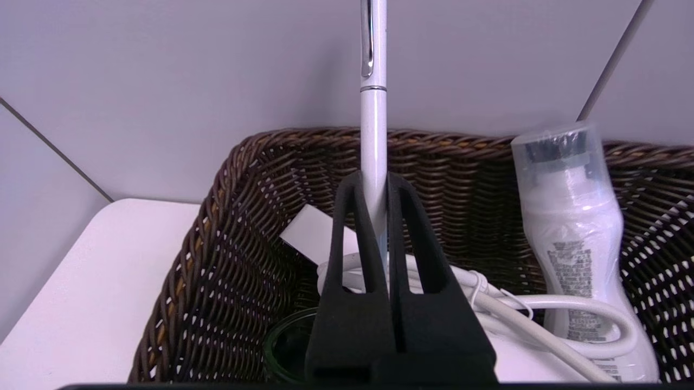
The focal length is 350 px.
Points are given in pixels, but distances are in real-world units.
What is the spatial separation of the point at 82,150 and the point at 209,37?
197 millimetres

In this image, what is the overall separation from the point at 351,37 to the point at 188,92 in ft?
0.385

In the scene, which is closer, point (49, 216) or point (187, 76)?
point (187, 76)

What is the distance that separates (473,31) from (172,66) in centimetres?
17.4

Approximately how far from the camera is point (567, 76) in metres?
0.177

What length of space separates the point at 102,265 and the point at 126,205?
0.066 m

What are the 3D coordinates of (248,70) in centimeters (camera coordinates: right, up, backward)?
(-5.6, 7.2, -20.6)

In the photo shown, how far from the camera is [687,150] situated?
0.624 ft

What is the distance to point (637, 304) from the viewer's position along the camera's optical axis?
0.235 m

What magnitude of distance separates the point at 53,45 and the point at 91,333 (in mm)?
213

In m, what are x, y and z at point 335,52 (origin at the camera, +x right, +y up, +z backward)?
(-0.004, 0.075, -0.188)

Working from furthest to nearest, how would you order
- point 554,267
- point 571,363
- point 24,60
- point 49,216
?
point 49,216 > point 24,60 > point 554,267 > point 571,363

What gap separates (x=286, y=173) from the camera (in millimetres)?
234

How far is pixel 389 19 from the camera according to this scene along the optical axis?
0.554ft

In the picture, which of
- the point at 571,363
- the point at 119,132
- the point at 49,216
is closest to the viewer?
the point at 571,363

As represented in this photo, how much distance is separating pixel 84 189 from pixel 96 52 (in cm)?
18.7

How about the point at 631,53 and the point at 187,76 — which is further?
the point at 187,76

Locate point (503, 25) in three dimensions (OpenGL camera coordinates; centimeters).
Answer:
(7.5, 7.8, -16.2)

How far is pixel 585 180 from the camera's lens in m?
0.173

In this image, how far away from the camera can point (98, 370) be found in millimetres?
257

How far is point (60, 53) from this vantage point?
218 millimetres

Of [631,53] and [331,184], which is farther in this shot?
[331,184]

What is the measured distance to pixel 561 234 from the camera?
17.4 centimetres
